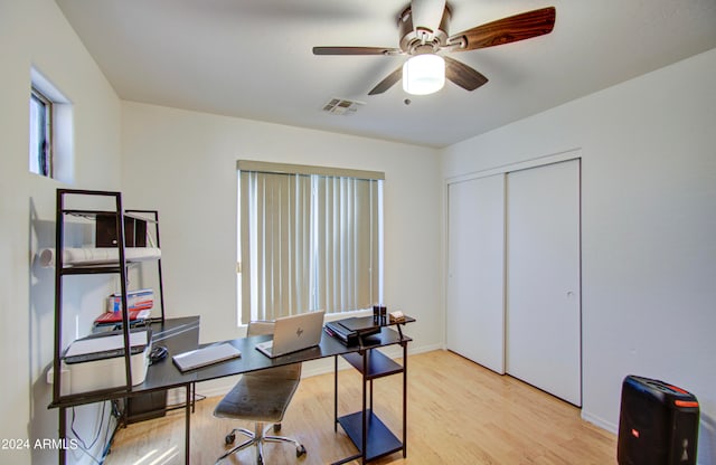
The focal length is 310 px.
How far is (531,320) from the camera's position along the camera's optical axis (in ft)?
10.1

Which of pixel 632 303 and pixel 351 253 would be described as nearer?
pixel 632 303

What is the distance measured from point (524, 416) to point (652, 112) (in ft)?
8.11

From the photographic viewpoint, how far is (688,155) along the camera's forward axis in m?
2.02

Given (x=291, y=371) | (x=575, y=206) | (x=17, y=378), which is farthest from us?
(x=575, y=206)

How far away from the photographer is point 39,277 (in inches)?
53.9

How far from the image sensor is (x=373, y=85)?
2363 millimetres

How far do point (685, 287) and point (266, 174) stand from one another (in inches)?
131

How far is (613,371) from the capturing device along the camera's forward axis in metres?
2.37

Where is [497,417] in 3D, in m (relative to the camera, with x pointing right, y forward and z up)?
(1.14, 2.57, -1.51)

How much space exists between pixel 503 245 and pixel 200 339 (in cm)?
314

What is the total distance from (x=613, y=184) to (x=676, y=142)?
16.5 inches

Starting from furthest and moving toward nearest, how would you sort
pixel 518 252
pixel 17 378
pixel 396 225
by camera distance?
pixel 396 225 → pixel 518 252 → pixel 17 378

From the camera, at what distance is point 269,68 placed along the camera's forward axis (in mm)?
2117

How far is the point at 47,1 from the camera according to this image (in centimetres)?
143

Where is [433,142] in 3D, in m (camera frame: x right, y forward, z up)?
(0.92, 3.84, 1.10)

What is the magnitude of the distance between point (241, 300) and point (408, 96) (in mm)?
2388

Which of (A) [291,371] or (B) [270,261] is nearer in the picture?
(A) [291,371]

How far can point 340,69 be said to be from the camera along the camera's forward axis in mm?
2123

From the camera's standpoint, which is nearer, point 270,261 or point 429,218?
point 270,261

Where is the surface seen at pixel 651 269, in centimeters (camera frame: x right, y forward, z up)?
(204, 218, -26)

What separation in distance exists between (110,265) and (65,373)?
0.49 metres

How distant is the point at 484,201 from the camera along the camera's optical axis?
140 inches
